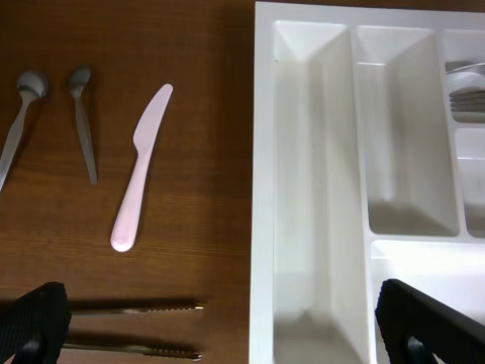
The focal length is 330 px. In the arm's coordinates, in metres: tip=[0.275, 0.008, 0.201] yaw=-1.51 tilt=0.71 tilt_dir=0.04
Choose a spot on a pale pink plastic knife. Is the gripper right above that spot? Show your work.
Pale pink plastic knife: at (126, 223)
Spot straight below the gripper: (218, 278)
Error right in the picture ≈ -0.086 m
Error up in the picture ≈ 0.047 m
Picture right, in the arm's axes = (cos(yaw), sin(yaw)) = (cos(-1.51), sin(-1.51)) = (0.061, -0.998)
Picture up, in the arm's axes = (-sin(yaw), cos(yaw)) = (0.998, 0.061)
Move = error right * picture right + error up * picture up = -0.086 * (0.061, -0.998) + 0.047 * (0.998, 0.061) = (0.042, 0.089) m
Target = tip + move = (0.275, 0.008) + (0.042, 0.089) = (0.317, 0.097) m
Distance to move = sqrt(0.042^2 + 0.089^2) = 0.098 m
Lined up (within 0.02 m)? 0.098 >= 0.02, so no
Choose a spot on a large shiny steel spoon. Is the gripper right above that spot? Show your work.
Large shiny steel spoon: at (32, 80)
Spot straight below the gripper: (218, 278)
Error right in the picture ≈ -0.193 m
Error up in the picture ≈ 0.190 m
Picture right, in the arm's axes = (cos(yaw), sin(yaw)) = (cos(-1.51), sin(-1.51)) = (0.061, -0.998)
Picture up, in the arm's axes = (-sin(yaw), cos(yaw)) = (0.998, 0.061)
Move = error right * picture right + error up * picture up = -0.193 * (0.061, -0.998) + 0.190 * (0.998, 0.061) = (0.178, 0.204) m
Target = tip + move = (0.275, 0.008) + (0.178, 0.204) = (0.453, 0.212) m
Distance to move = sqrt(0.178^2 + 0.204^2) = 0.271 m
Lined up (within 0.02 m)? 0.271 >= 0.02, so no
